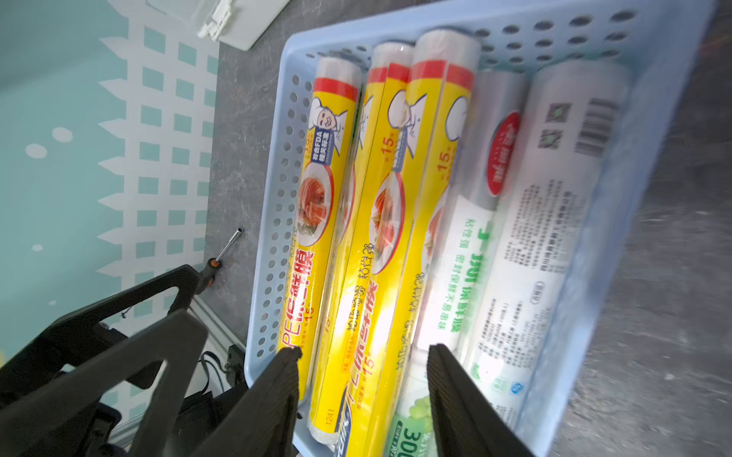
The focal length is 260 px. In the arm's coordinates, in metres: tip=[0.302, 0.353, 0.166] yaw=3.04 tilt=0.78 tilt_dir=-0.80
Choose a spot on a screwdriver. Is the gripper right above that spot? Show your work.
Screwdriver: pixel (225, 249)
Spot straight below the gripper: (457, 297)
Offset right in the image ~ -0.424 m
Offset up in the image ~ 0.002 m
Image right, in the arm's axes = (cos(yaw), sin(yaw)) = (cos(3.04), sin(3.04)) = (-0.995, 0.101)
Image up, in the arm's axes = (-sin(yaw), cos(yaw)) = (-0.101, -0.995)
Move = offset right * image right + offset up * image up = -0.424 * (-0.995, 0.101) + 0.002 * (-0.101, -0.995) = (0.422, -0.045) m
Goal = tip + move = (0.302, 0.353) + (0.422, -0.045) = (0.724, 0.308) m
Length of the move = sqrt(0.422**2 + (-0.045)**2) = 0.424 m
Lined up (within 0.02 m)? 0.424 >= 0.02, so no
